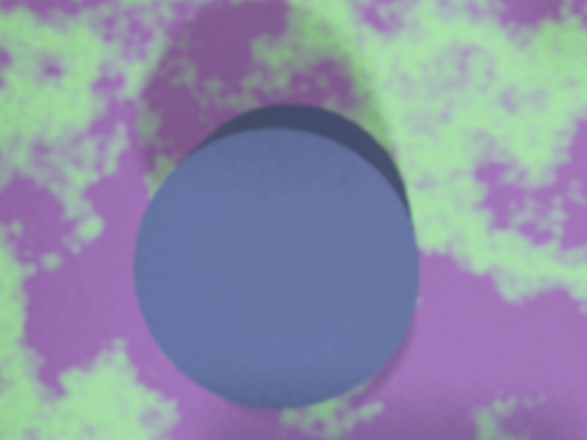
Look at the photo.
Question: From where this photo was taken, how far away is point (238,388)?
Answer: Approximately 172 mm

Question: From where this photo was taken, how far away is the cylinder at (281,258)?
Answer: Approximately 168 mm

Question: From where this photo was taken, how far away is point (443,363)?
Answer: Approximately 204 mm

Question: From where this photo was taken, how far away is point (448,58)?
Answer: Approximately 194 mm

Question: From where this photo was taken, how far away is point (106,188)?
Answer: Approximately 201 mm

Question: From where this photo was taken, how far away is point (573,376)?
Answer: Approximately 203 mm

